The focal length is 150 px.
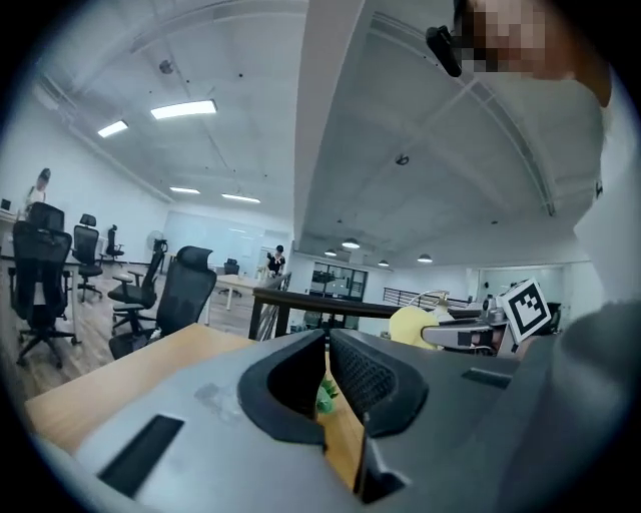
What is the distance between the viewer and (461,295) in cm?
440.0

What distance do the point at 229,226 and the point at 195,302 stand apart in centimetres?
463.6

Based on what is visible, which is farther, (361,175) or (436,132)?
(361,175)

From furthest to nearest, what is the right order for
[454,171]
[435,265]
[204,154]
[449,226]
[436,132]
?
1. [435,265]
2. [449,226]
3. [204,154]
4. [454,171]
5. [436,132]

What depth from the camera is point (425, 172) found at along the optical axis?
2.542 metres

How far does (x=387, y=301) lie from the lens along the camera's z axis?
7348 millimetres

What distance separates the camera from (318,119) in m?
0.841

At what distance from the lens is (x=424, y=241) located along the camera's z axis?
578.4cm

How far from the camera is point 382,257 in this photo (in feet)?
25.230

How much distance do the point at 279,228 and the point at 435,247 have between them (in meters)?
6.152

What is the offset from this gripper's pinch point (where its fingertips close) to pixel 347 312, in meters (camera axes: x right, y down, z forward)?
(0.127, 0.269, 0.716)

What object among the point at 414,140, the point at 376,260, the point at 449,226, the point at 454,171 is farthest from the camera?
the point at 376,260

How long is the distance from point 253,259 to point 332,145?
399.1 cm

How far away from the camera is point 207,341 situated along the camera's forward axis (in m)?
0.519

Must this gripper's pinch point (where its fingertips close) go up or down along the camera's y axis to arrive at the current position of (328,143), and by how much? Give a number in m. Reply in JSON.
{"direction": "up", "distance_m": 2.132}

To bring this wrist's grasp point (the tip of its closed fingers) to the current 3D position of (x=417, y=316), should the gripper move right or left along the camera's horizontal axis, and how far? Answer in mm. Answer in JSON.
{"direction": "right", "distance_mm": 156}

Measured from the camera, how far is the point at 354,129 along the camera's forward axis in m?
2.038

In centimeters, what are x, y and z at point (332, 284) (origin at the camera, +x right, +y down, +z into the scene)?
(44.1, 144.4, 755.1)

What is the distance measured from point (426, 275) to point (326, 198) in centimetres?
550.5

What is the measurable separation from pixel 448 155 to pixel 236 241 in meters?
5.940

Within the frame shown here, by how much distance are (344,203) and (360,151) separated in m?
2.054

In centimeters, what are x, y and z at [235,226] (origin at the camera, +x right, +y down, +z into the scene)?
(-299.0, -98.1, 472.2)

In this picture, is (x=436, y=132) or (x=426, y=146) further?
(x=426, y=146)

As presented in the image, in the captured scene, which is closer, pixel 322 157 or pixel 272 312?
pixel 272 312

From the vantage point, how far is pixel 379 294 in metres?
7.640

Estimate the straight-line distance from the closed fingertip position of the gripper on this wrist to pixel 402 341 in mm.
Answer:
182

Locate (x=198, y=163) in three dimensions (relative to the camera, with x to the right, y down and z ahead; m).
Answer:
(-3.709, -2.740, 3.344)
